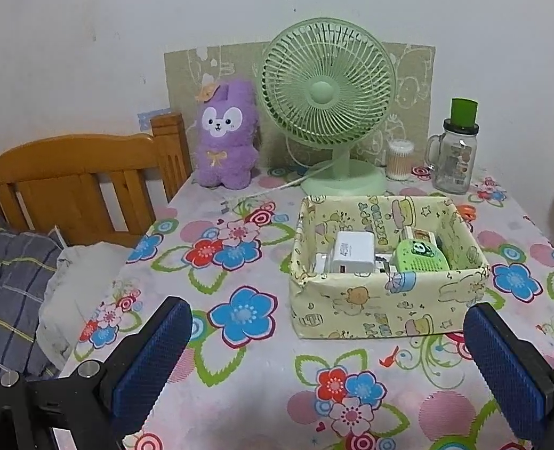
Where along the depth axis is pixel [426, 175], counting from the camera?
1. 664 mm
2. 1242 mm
1.

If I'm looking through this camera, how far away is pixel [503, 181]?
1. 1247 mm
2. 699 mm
2.

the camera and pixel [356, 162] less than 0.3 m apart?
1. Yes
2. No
2.

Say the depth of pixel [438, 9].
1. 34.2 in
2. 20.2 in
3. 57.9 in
2.

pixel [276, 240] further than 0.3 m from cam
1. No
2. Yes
2.

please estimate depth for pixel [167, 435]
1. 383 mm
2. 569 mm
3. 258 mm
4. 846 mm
3.

